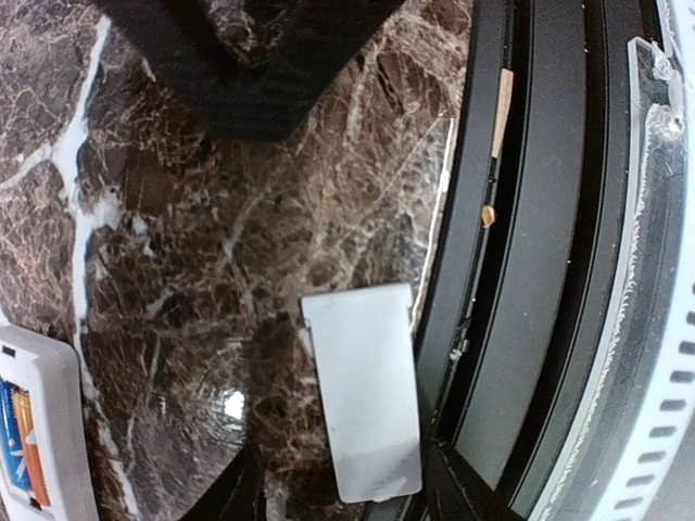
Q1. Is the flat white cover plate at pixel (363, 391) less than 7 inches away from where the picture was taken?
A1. yes

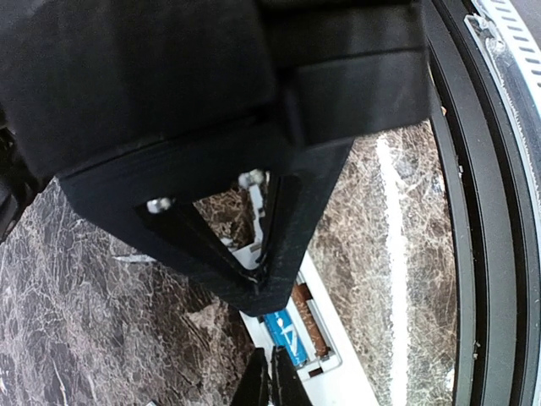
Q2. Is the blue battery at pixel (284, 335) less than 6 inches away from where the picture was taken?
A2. yes

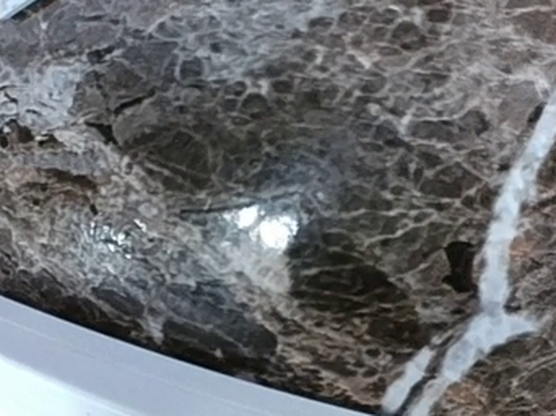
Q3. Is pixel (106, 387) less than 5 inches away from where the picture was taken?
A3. yes

